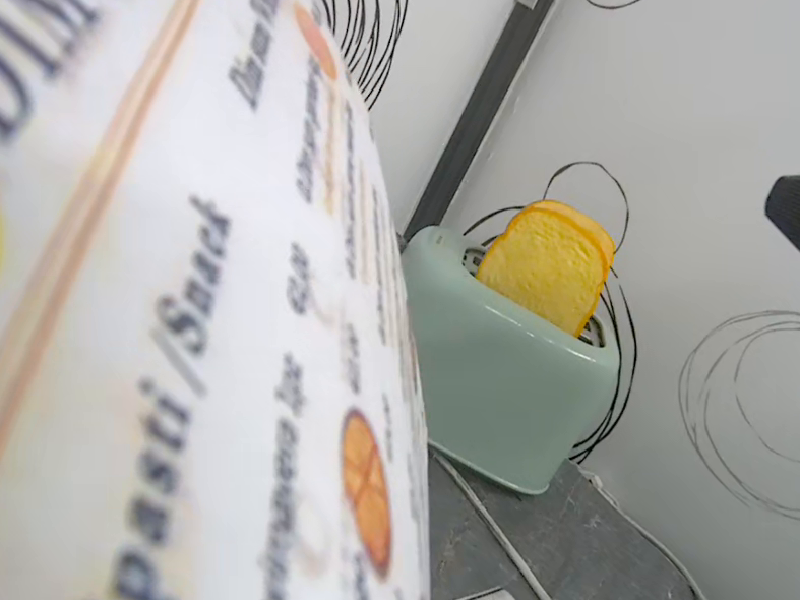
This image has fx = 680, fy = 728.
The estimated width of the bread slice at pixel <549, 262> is 10 cm.
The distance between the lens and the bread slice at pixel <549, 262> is 61 cm.
